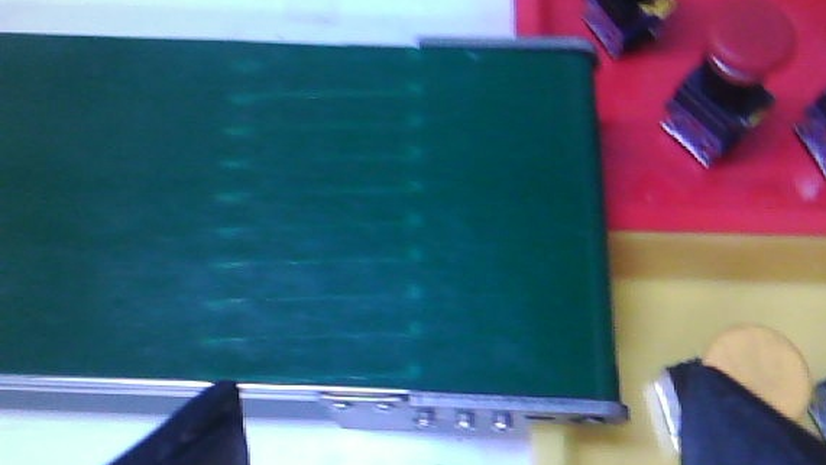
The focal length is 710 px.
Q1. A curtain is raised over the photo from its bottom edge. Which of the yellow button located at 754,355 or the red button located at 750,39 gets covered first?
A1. the yellow button

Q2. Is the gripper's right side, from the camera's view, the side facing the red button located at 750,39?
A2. yes

